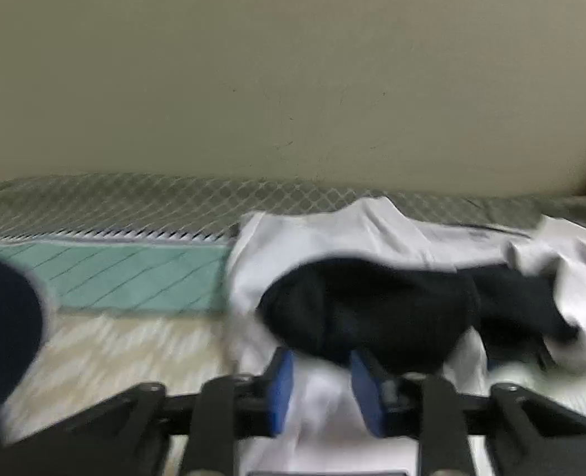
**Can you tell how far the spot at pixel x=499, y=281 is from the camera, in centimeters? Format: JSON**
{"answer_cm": 23.4}

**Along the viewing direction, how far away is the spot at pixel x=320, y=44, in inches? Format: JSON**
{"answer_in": 12.8}

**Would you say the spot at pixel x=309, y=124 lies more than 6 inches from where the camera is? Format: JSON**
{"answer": true}

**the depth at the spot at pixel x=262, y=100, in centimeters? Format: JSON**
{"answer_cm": 34.9}

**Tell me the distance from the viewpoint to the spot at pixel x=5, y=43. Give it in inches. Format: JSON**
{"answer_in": 11.3}

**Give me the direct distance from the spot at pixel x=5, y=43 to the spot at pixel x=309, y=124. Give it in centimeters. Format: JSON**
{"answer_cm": 30.2}

